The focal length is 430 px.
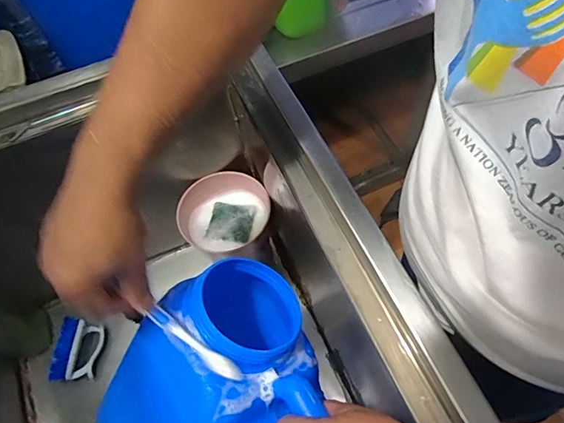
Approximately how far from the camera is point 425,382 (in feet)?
1.187

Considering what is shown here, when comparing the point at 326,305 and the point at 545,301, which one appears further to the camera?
the point at 326,305

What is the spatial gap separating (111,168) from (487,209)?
260 millimetres

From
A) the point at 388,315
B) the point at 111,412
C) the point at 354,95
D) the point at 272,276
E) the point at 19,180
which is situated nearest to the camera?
the point at 388,315

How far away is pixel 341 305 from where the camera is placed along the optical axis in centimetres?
82.4

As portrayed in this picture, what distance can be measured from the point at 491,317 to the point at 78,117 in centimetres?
52.7

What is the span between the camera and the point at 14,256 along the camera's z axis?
692mm

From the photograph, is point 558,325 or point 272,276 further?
point 272,276

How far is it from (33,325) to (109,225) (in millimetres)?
663

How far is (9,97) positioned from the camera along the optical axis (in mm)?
544

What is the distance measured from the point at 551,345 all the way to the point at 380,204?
120.9 centimetres

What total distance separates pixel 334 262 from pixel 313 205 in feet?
0.248

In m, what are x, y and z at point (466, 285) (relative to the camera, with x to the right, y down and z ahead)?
(0.136, 0.054, 0.302)

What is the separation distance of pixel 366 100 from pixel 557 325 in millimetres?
1489

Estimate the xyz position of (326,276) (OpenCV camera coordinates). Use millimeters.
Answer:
(90, 131, 849)

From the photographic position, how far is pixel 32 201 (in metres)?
0.649

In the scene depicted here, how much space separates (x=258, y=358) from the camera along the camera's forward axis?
1.322 ft

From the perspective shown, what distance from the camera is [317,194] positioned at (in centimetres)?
48.3

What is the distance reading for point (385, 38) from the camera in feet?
3.141

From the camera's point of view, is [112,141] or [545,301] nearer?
[545,301]

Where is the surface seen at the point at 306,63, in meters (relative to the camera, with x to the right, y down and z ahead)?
(0.056, -0.313, 0.920)

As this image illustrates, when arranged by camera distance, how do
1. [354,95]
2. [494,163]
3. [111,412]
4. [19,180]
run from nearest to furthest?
[494,163] → [111,412] → [19,180] → [354,95]

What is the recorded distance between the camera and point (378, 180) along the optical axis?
157.5 cm
